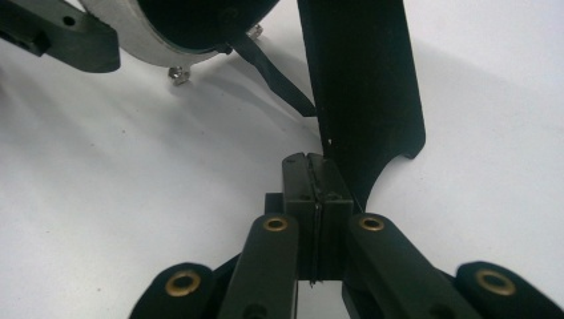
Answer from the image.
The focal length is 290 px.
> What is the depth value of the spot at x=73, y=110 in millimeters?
Maybe 150 mm.
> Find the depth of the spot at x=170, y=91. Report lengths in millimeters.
Looks like 161 mm.
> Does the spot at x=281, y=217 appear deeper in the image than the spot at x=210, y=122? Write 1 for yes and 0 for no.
0
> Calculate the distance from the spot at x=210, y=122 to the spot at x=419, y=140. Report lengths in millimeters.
Roughly 105 mm in a straight line.
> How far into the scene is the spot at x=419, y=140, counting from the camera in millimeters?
Depth: 142 mm.
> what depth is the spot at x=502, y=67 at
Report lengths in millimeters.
Maybe 185 mm.
